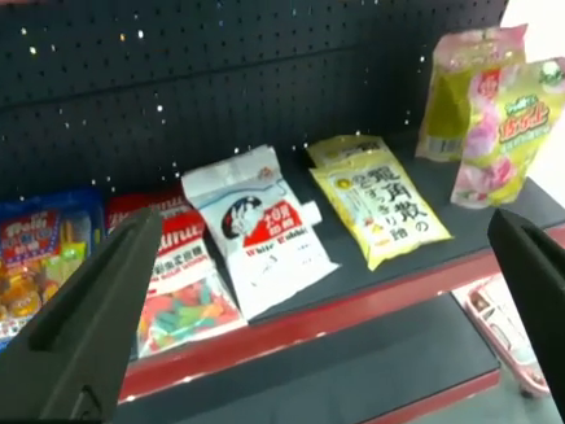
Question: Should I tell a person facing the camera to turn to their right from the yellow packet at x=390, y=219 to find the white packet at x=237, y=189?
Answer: yes

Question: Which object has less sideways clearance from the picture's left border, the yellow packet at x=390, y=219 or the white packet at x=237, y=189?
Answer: the white packet

